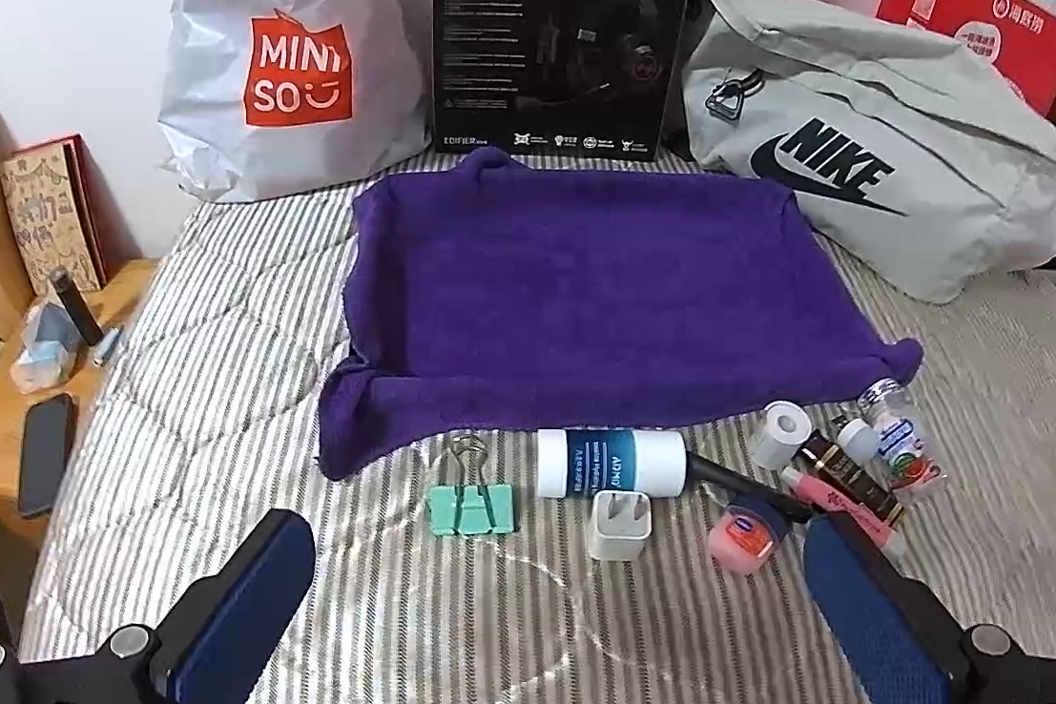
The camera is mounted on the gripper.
Which is the smaller object in reality, the blue label seen at x=603, y=458 or the black box seen at x=560, y=10?
a) the black box
b) the blue label
=> b)
The black box seen at x=560, y=10 doesn't move. Which direction in the frame, up or down, does the blue label seen at x=603, y=458 have to travel to reach it?
a) up
b) down
=> a)
To get the blue label seen at x=603, y=458 onto the purple towel seen at x=512, y=294, is the required image direction down or up?
a) up
b) down
=> a)
compared to the black box seen at x=560, y=10, is the blue label seen at x=603, y=458 farther from or closer to the camera?
a) farther
b) closer
=> b)
